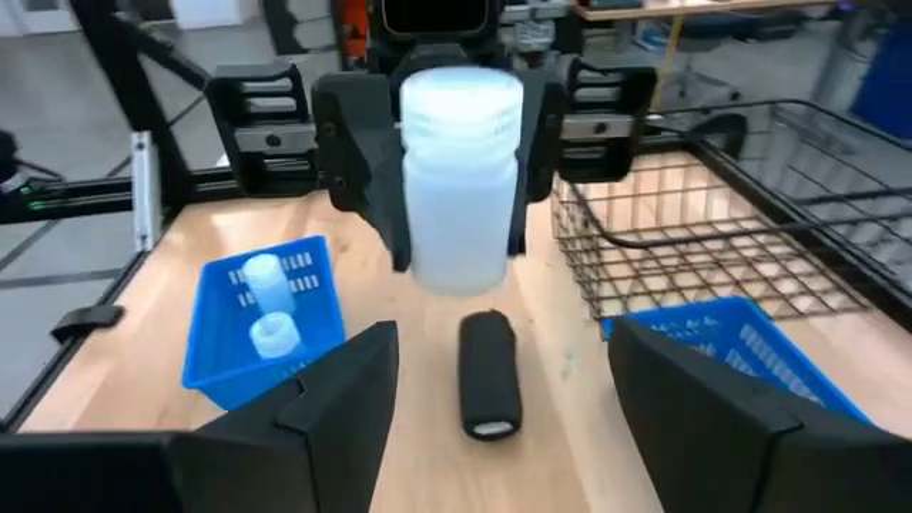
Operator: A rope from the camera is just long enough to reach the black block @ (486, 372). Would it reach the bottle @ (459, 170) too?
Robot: Yes
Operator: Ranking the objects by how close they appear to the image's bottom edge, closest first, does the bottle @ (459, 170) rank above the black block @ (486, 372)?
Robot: No
